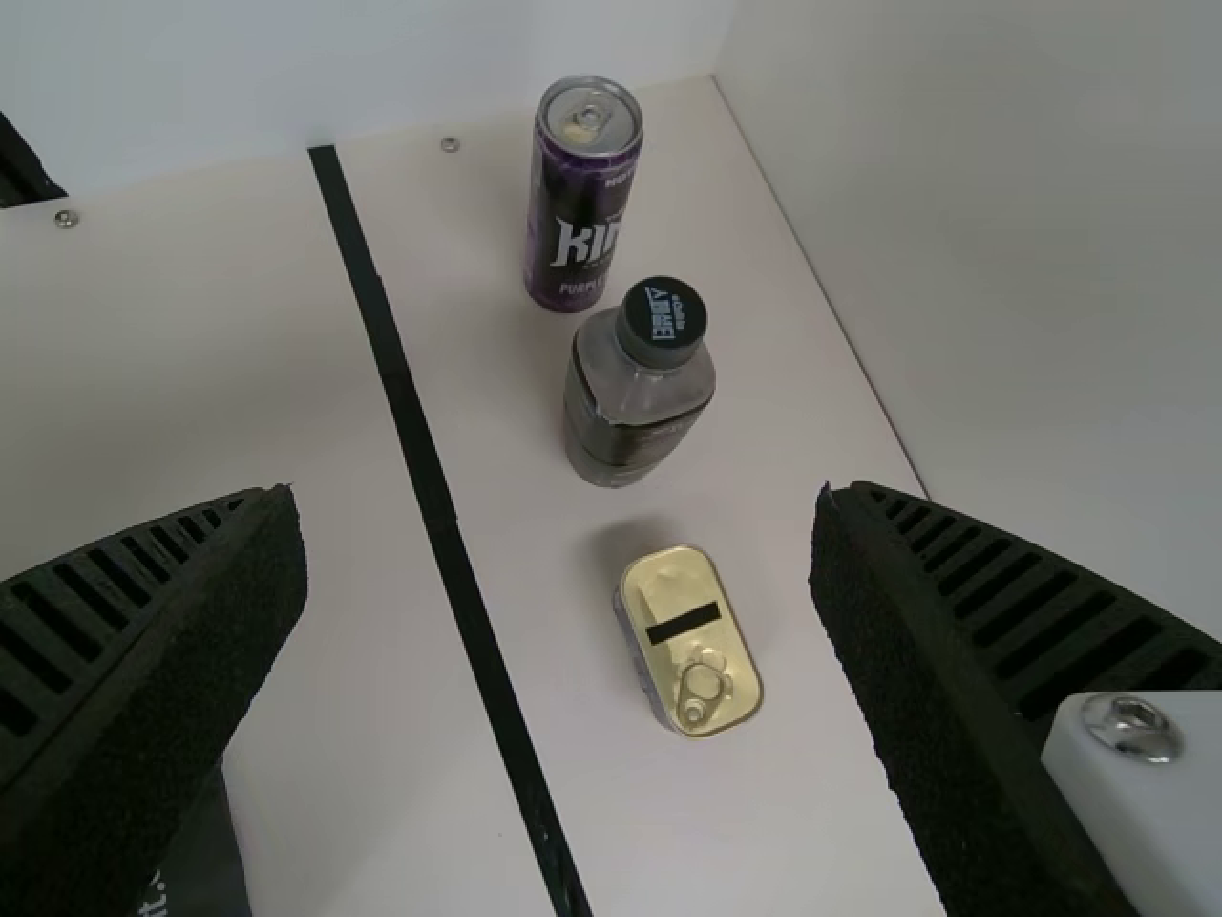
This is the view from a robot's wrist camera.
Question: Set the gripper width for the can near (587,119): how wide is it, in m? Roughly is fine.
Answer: 0.05 meters

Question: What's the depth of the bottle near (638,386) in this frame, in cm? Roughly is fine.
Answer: 36 centimeters

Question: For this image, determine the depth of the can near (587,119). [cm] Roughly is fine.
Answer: 38 centimeters

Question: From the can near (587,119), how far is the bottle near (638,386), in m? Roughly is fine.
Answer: 0.15 meters

